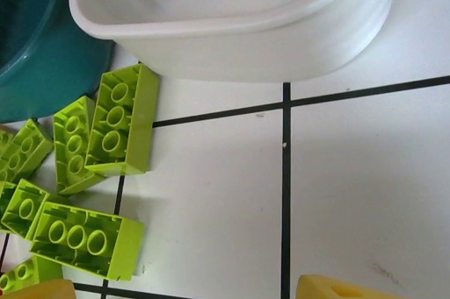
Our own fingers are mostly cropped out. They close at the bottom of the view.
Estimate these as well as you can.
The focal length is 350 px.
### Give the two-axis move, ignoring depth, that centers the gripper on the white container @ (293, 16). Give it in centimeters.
3.7 cm right and 6.7 cm up in the gripper's frame.

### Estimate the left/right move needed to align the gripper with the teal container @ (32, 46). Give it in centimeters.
Roughly 8.2 cm left.

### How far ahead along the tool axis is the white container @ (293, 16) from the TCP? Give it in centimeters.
Roughly 5.8 cm ahead of the tips.

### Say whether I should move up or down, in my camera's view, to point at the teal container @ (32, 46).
I'd say up.

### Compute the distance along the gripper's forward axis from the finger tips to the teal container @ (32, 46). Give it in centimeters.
13.4 cm from the fingertips.

